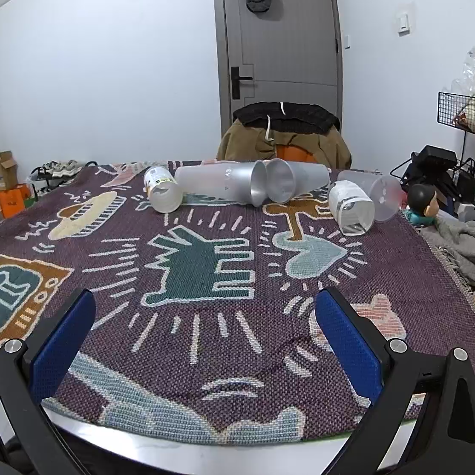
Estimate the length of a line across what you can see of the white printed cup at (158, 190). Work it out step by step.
True size ~ 5.9 cm
Edge pixels: (148, 198), (175, 180)
Size in the image = sqrt((175 - 148)**2 + (198 - 180)**2) = 32 px
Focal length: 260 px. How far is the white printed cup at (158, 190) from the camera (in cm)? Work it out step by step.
Distance from the camera = focal length * true size / size in the image = 260 * 5.9 / 32 = 47.9 cm
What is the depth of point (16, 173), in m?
2.172
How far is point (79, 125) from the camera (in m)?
1.897
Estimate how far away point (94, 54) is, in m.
1.625
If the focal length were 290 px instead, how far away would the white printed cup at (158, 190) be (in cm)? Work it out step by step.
Distance from the camera = focal length * true size / size in the image = 290 * 5.9 / 32 = 53.5 cm
